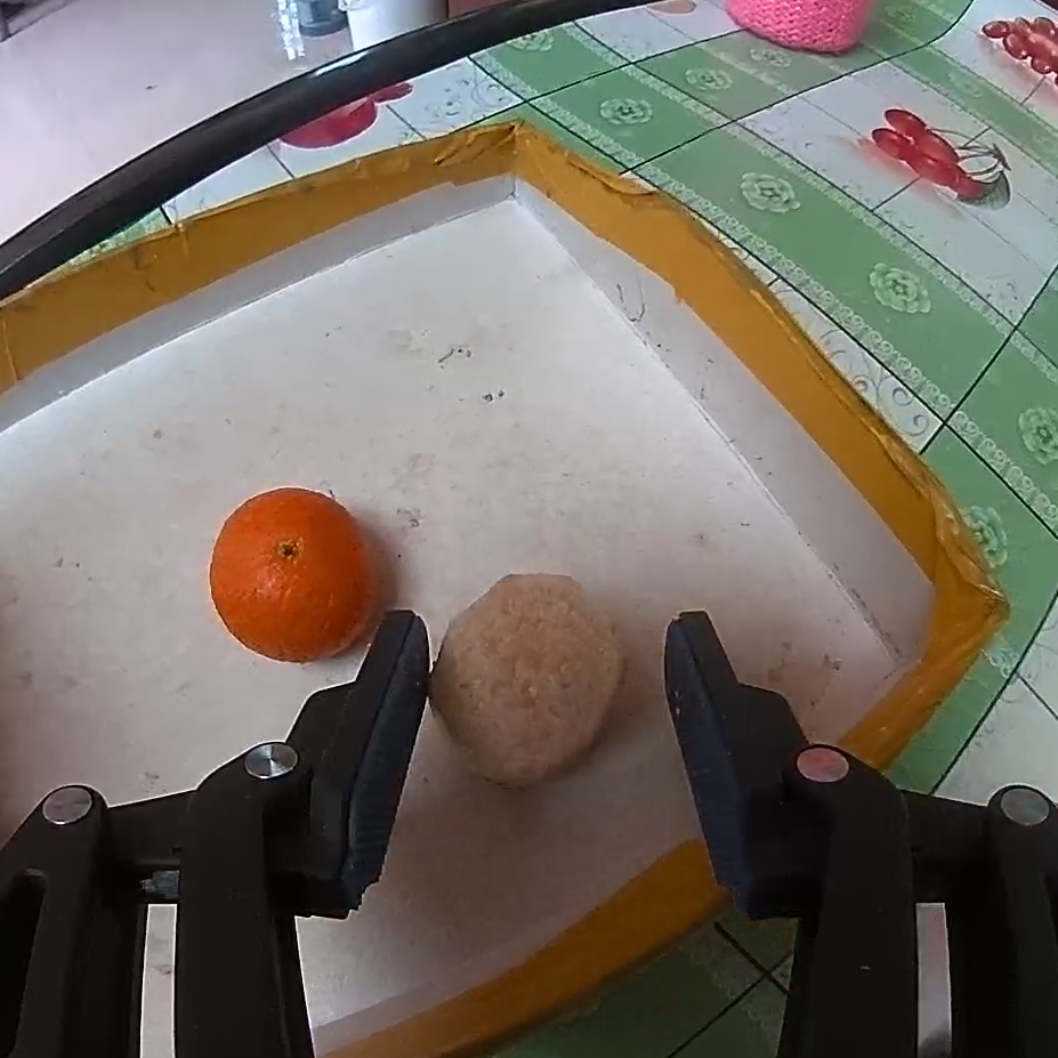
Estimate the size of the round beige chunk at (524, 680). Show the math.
Physical span ≈ 3.4 cm
Edges: (452, 738), (604, 617)
Span in pixels = √((604 - 452)² + (738 - 617)²) = 194 px
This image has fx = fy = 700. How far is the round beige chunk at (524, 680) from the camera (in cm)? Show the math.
Distance = focal length · physical span / span in pixels = 700 · 3.4 / 194 = 12.3 cm
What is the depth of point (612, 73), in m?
0.27
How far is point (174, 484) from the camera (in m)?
0.16
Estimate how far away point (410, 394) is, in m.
0.18
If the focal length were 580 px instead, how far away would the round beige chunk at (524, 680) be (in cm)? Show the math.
Distance = focal length · physical span / span in pixels = 580 · 3.4 / 194 = 10.2 cm
